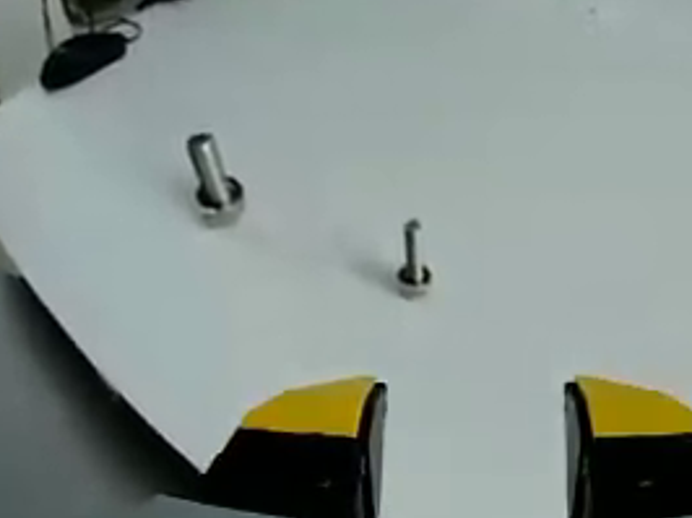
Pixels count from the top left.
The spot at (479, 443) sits 10.8 inches from the camera.
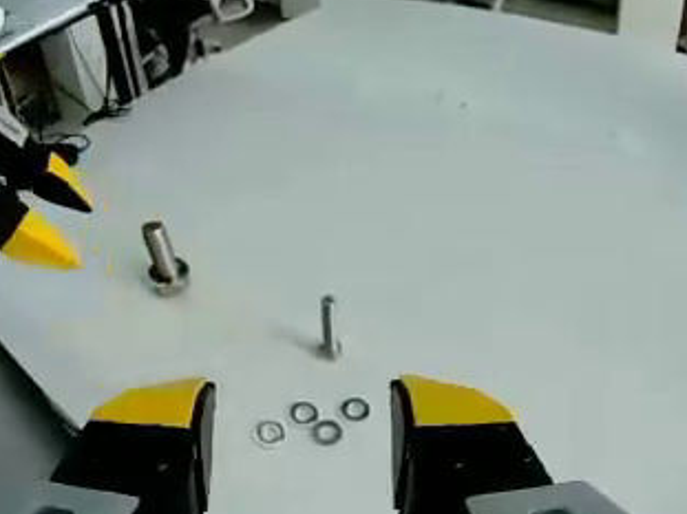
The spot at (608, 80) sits 27.7 inches from the camera.
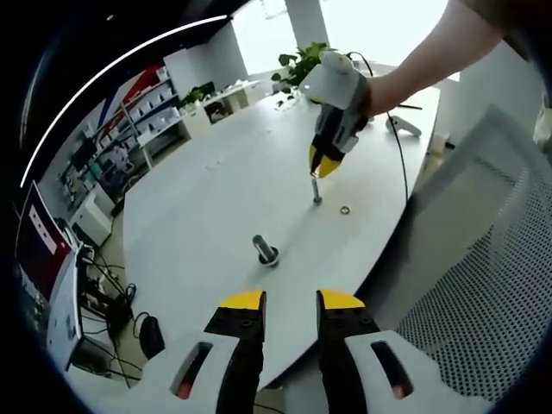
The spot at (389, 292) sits 8.8 inches from the camera.
